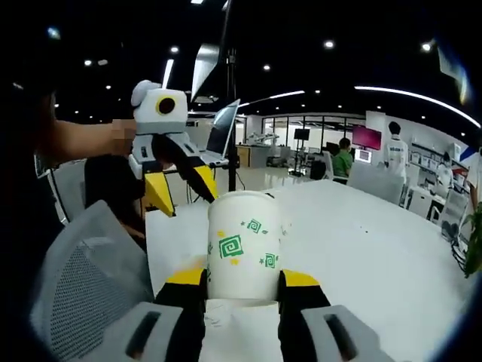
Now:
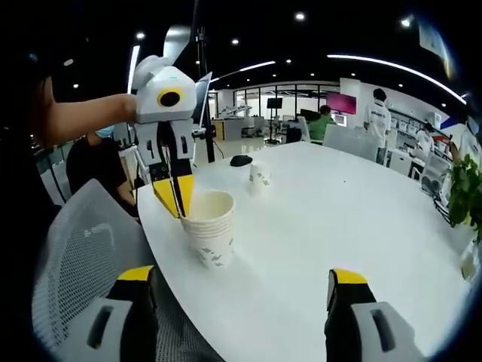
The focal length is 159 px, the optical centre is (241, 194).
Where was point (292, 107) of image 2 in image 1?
[318, 139]
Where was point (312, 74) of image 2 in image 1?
[339, 106]
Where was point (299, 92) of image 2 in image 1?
[326, 124]
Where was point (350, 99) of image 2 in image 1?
[375, 134]
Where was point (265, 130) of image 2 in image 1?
[290, 161]
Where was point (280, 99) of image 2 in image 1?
[307, 131]
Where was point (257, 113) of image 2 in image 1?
[283, 143]
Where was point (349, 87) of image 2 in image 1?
[374, 120]
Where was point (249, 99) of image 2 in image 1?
[277, 127]
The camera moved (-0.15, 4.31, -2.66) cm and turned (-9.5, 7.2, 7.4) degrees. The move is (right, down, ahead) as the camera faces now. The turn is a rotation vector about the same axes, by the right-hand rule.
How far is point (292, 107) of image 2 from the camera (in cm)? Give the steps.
In image 1: (318, 139)
Lens distortion: too large to triangulate
Depth by eye: about 485.3 cm
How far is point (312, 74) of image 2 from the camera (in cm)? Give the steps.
In image 1: (339, 106)
Lens distortion: too large to triangulate
Depth by eye: about 364.5 cm
